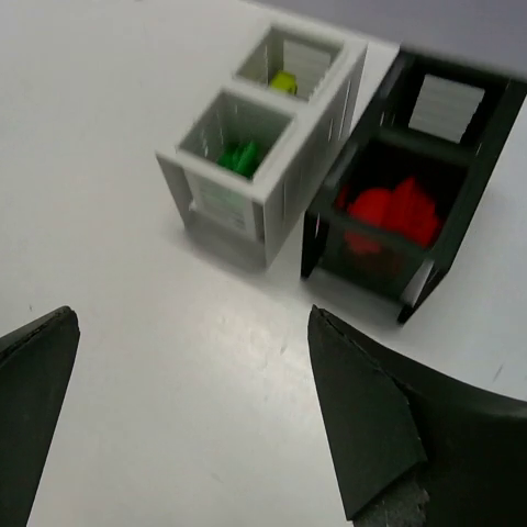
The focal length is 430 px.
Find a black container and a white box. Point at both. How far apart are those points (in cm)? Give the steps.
Black container: at (438, 118), depth ≈ 38.8 cm
White box: at (300, 131), depth ≈ 35.4 cm
Gap across the image ≈ 13.6 cm
Depth gap = 38.8 - 35.4 = 3.4 cm
Straight-line distance = √(gap across the image² + depth gap²) = √(13.6² + 3.4²) = 14.0 cm
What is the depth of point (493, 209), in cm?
43.7
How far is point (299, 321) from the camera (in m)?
0.422
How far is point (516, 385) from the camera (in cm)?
36.8
